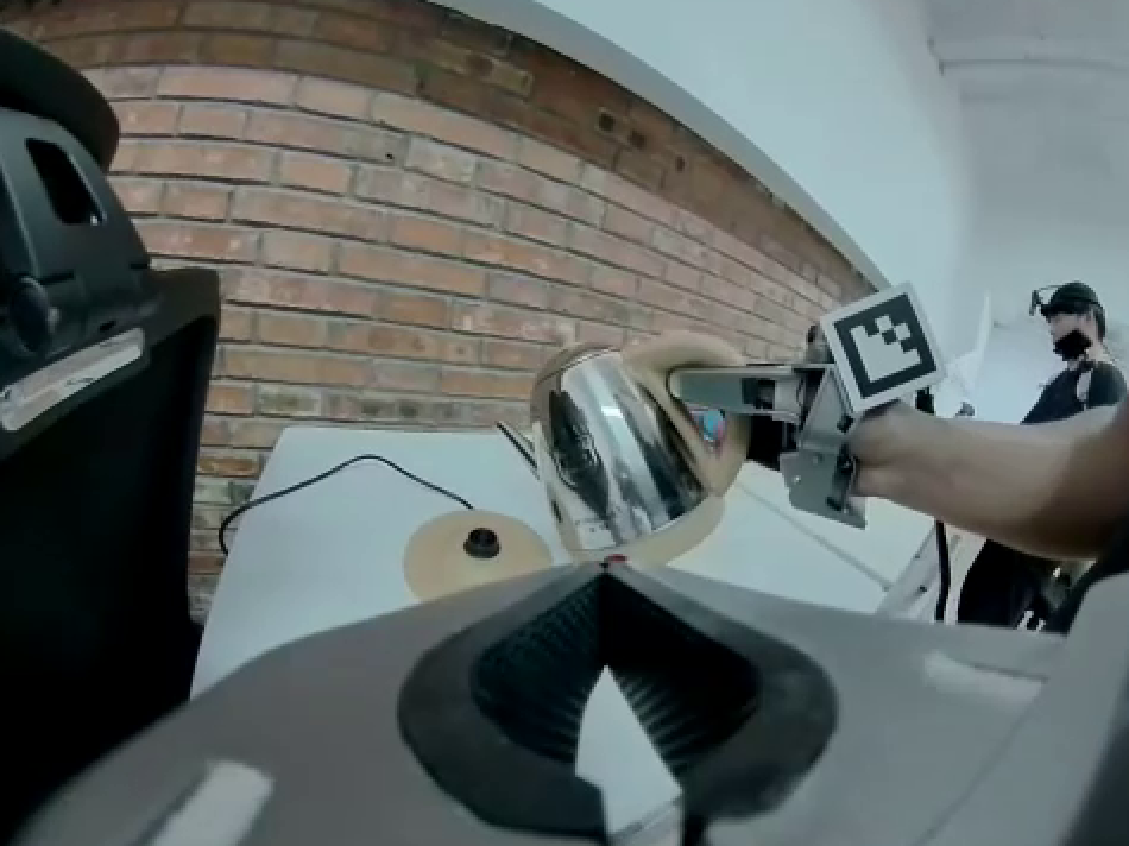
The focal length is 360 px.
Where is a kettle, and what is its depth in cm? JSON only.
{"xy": [633, 478], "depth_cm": 27.2}
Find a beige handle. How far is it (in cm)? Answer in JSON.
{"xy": [654, 360], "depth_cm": 29.9}
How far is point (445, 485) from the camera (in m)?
0.471
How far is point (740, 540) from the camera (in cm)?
51.6
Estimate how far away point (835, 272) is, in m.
1.178
